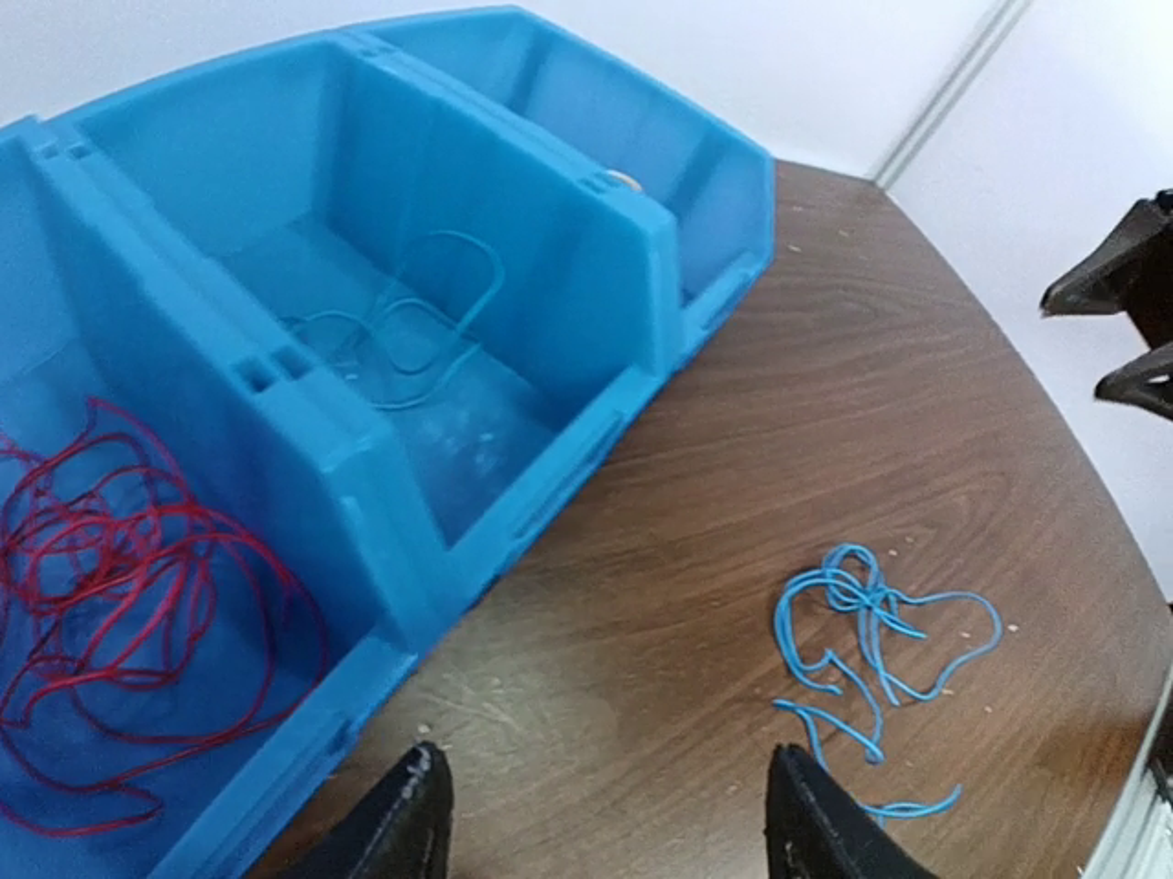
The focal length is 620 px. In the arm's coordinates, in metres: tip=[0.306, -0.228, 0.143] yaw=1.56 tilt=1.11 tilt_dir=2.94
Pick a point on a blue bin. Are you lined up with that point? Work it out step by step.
Blue bin: at (532, 68)
Going straight down, the gripper lands at: (474, 815)
Offset right in the image ~ -0.040 m, after correcting for the viewing angle (in raw pixels, the point is right of the landing spot)
Offset up in the image ~ 0.403 m
Image right, in the arm's axes = (cos(yaw), sin(yaw)) = (cos(1.56), sin(1.56)) = (0.011, 1.000)
Image up, in the arm's axes = (-sin(yaw), cos(yaw)) = (-1.000, 0.011)
Move = offset right * image right + offset up * image up = -0.040 * (0.011, 1.000) + 0.403 * (-1.000, 0.011) = (-0.403, -0.036) m
Target = tip + move = (0.306, -0.228) + (-0.403, -0.036) = (-0.097, -0.264) m
Distance to move = sqrt((-0.403)**2 + (-0.036)**2) = 0.405 m
Lined up (within 0.02 m)? 0.405 >= 0.02, so no
